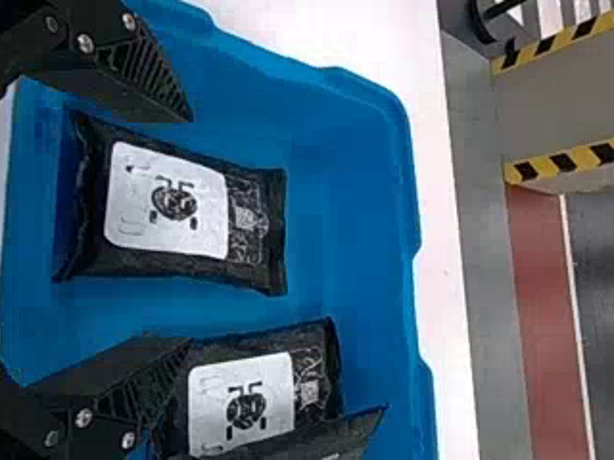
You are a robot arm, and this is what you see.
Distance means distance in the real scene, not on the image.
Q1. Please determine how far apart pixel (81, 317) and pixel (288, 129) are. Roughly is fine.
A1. 0.18 m

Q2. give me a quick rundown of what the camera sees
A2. A blue bin on a white surface holds black packets with white labels, and dark gripper fingers reach in from the left. On the right there's a grey and red floor area, with black and yellow hazard stripes near the top.

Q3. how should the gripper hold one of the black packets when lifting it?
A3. gently, without puncturing the wrapper

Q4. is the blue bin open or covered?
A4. open at the top

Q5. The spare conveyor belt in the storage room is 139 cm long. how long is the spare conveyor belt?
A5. The spare conveyor belt is 139 cm long.

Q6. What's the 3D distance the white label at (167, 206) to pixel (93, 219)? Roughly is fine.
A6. 0.04 m

